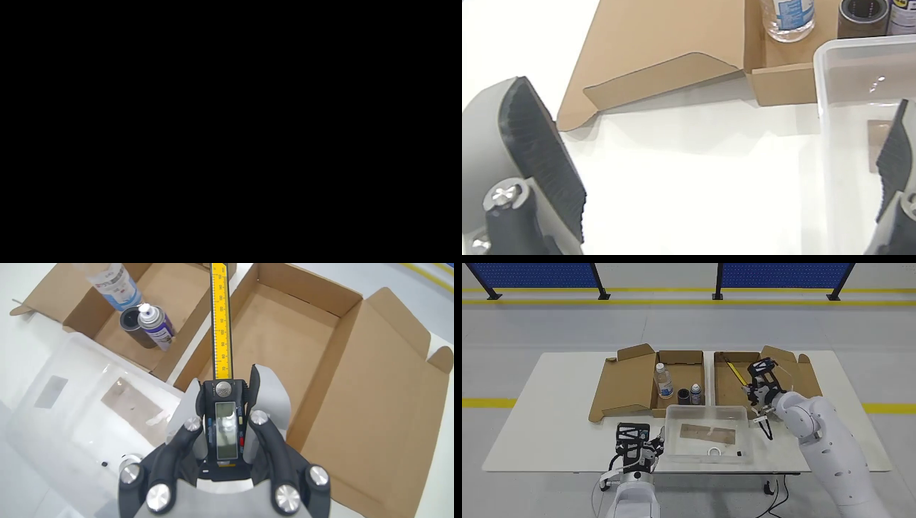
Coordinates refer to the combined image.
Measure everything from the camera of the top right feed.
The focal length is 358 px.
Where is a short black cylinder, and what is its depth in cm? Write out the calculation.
Position in the image: (863, 14)
Endpoints: (839, 14), (889, 14)
Apparent size = 889 - 839 = 50 px
Real size ≈ 5.0 cm
Distance from the camera = focal length * real size / apparent size = 358 * 5.0 / 50 = 35.8 cm
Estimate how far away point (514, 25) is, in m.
0.63
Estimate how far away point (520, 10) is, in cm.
65.4
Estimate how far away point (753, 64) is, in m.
0.41
